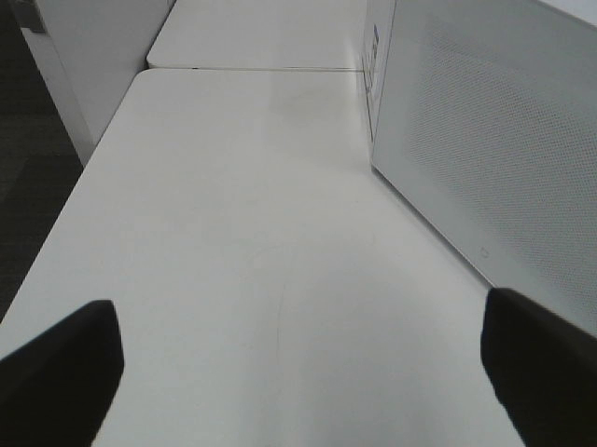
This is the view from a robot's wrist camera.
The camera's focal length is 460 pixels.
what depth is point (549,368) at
Point (549,368) sits about 0.093 m away.
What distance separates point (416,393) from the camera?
It's 0.366 m away.
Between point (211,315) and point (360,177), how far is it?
0.237 m or so.
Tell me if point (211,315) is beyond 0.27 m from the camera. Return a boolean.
true
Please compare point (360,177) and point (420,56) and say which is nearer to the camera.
Going with point (420,56).
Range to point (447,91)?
0.385 m, roughly.
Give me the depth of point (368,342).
0.396 m, roughly.
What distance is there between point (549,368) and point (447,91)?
About 0.327 m apart.
